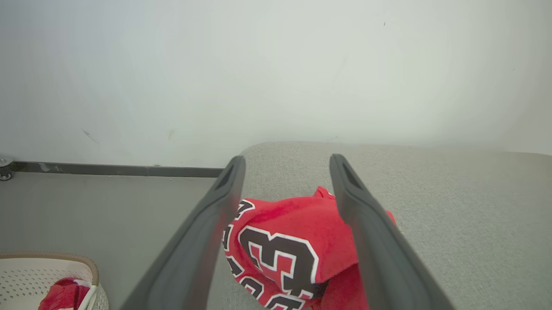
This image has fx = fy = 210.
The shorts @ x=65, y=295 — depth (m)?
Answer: 0.383 m from the camera.
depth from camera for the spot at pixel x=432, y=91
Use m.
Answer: Approximately 0.676 m.
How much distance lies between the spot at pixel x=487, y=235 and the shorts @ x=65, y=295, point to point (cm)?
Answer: My estimate is 73.4 cm.
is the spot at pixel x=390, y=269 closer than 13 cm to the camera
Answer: yes
